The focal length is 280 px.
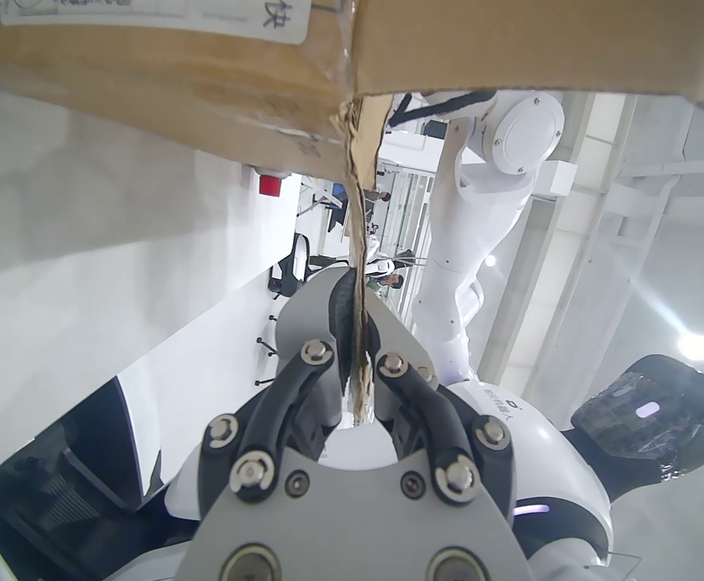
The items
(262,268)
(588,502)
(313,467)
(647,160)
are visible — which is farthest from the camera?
(647,160)

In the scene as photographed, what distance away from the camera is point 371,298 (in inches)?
4.70

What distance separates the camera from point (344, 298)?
0.116 metres

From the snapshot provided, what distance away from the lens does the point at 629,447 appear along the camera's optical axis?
0.386 metres

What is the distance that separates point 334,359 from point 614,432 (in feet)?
1.849

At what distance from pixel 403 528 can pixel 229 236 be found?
0.416 meters

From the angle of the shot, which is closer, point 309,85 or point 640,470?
point 309,85

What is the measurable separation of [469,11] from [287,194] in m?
0.683

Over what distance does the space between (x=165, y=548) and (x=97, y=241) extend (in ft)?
1.508

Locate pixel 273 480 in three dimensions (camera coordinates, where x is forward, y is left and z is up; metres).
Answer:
(0.058, 0.017, -0.041)

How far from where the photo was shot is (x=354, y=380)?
123mm

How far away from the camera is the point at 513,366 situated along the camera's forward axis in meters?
5.462

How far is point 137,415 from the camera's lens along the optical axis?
0.633 meters

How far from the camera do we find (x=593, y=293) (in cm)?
462.2

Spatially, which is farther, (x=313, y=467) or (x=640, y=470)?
(x=640, y=470)

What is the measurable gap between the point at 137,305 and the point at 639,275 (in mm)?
5888

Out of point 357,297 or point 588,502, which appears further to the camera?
point 588,502

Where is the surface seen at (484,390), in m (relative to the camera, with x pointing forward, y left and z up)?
(0.461, -0.224, -0.169)

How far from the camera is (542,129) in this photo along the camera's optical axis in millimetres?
249

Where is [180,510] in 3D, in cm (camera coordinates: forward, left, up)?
(37.7, 24.5, -31.3)

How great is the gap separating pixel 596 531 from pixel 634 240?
5.650 m

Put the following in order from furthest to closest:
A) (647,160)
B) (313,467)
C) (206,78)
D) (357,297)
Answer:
(647,160)
(357,297)
(206,78)
(313,467)

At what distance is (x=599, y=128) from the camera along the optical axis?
410.1 centimetres
